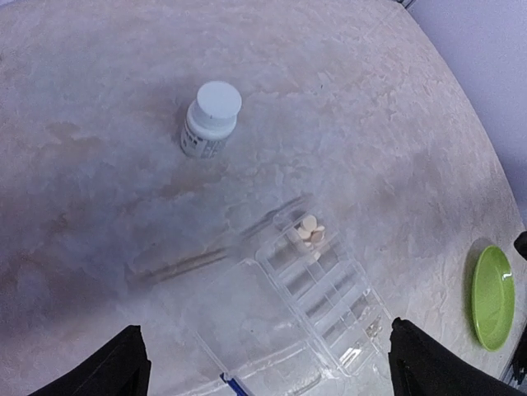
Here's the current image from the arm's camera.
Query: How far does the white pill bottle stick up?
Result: 5.9cm
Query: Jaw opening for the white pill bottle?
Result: 3.3cm
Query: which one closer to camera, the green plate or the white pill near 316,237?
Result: The white pill
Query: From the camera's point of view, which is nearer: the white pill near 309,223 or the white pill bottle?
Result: The white pill bottle
